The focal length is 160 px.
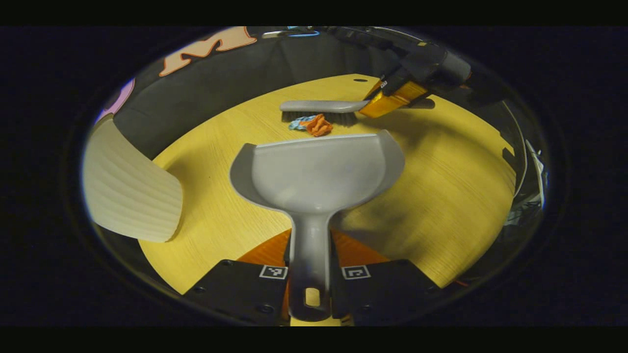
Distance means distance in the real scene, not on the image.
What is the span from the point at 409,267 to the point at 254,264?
89 mm

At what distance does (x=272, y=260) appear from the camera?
0.281 feet

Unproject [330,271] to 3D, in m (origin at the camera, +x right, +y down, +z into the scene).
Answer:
(0.010, 0.064, 0.077)

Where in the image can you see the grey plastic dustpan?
(319,171)

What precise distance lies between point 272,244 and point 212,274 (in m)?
0.056

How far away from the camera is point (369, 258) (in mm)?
86

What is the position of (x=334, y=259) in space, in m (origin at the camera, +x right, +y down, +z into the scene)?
(0.013, 0.060, 0.088)

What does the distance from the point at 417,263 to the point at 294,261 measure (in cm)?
14.2

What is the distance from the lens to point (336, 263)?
0.273ft

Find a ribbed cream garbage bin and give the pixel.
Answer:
(127, 191)

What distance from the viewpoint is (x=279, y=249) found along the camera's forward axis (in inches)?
3.90

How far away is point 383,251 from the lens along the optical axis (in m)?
0.140

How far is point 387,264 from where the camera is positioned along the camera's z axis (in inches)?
2.73

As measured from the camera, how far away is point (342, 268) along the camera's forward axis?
0.071 metres

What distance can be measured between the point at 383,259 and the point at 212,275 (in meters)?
0.104

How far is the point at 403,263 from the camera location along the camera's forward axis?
6.7cm
